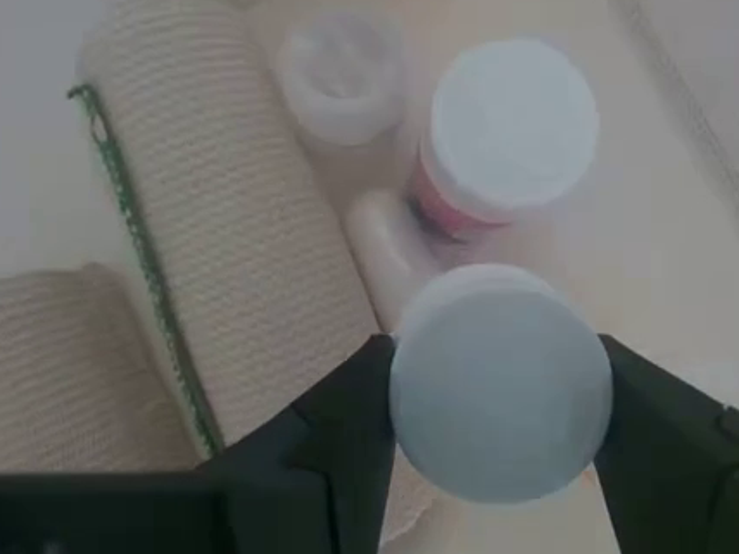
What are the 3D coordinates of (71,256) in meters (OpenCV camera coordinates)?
(-0.101, -0.007, 0.203)

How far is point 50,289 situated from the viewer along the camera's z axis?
6.91 inches

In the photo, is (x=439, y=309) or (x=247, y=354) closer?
(x=439, y=309)

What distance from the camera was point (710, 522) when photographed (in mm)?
58

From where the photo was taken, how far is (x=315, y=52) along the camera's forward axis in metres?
0.179

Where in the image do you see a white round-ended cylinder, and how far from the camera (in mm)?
(501,402), 86 mm

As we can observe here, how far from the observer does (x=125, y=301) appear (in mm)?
197

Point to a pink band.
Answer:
(237, 199)

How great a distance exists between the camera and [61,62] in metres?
0.210

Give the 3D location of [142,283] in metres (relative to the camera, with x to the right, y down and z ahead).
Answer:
(-0.077, 0.002, 0.201)

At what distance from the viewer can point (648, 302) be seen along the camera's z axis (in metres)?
0.195

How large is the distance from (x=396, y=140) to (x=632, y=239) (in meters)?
0.094

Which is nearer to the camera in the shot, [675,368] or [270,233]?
[270,233]

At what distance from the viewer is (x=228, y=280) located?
153 millimetres

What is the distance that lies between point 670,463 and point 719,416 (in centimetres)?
1.1

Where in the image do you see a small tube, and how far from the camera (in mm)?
(337, 61), 182 mm

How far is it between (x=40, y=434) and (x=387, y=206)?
0.119 meters

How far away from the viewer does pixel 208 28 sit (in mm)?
160

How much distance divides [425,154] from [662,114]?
0.395ft

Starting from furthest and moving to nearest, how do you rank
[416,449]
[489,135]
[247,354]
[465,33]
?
[465,33] → [247,354] → [489,135] → [416,449]
